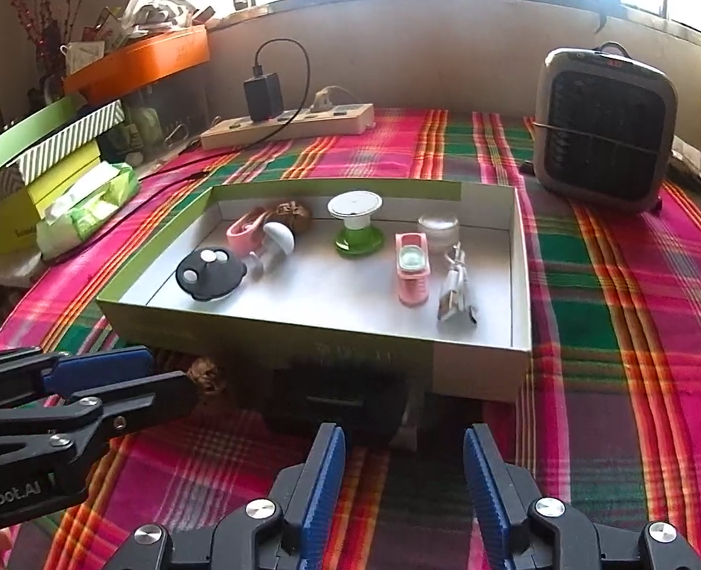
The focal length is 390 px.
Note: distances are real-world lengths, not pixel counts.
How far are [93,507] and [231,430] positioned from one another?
0.090 m

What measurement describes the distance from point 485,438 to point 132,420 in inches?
4.60

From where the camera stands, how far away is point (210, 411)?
160 millimetres

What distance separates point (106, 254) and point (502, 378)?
0.374 meters

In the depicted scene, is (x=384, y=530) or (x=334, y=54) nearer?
(x=384, y=530)

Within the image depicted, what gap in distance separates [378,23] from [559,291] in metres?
0.539

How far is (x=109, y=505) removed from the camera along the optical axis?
0.454ft

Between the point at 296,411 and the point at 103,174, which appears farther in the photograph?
the point at 103,174

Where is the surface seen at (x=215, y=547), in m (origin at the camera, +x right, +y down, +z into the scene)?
(-0.029, 0.050, 0.061)

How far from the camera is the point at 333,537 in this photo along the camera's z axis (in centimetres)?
12.1

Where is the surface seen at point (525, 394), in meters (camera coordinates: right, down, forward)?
(0.079, 0.049, 0.157)

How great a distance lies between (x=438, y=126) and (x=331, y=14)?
0.293 m

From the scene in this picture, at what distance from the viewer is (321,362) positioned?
16.8cm

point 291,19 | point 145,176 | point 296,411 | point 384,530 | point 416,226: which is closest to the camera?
point 384,530

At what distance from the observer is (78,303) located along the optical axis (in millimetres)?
279

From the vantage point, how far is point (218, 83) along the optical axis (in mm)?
646

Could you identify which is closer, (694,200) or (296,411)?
(296,411)

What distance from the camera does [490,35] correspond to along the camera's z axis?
0.476 metres

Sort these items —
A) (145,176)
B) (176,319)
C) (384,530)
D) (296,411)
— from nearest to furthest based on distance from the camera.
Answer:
(384,530) < (296,411) < (176,319) < (145,176)

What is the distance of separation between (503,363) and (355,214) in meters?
0.132

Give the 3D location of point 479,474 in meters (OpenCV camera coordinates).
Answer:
(0.033, 0.049, 0.088)

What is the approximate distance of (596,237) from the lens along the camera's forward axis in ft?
0.794

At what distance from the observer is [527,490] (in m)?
0.075
